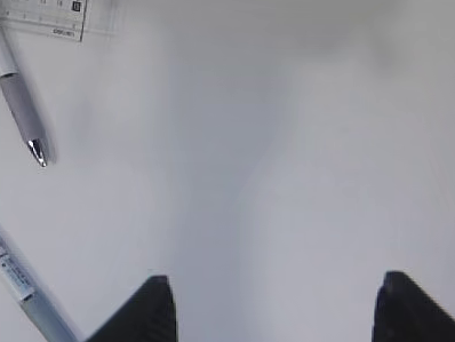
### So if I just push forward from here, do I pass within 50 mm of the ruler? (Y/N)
N

